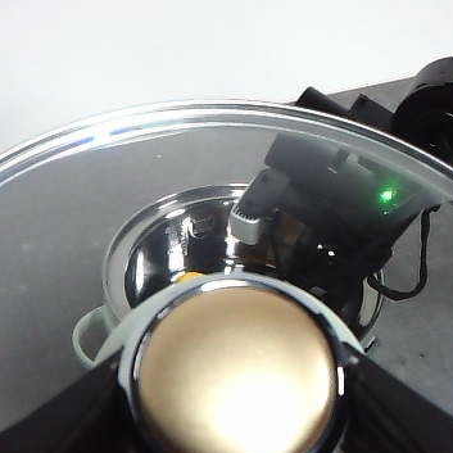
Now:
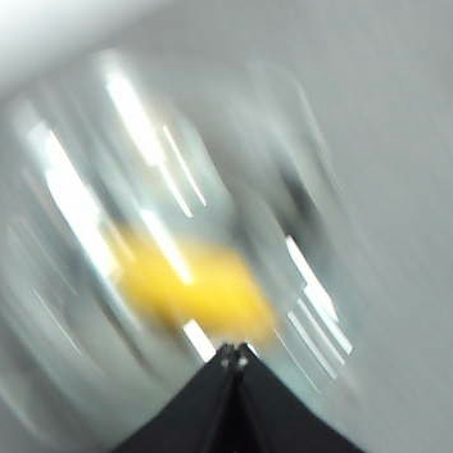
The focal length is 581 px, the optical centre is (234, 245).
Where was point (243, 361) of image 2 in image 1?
on the gripper
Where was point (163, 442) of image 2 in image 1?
on the gripper
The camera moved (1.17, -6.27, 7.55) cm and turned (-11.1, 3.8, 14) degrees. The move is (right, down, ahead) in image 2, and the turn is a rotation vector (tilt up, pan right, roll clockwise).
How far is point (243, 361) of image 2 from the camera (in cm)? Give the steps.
Same point in image 1: it moves with the camera, so can't triangulate
Depth: about 12.0 cm
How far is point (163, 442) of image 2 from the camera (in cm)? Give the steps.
Same point in image 1: it moves with the camera, so can't triangulate
Depth: about 8.7 cm
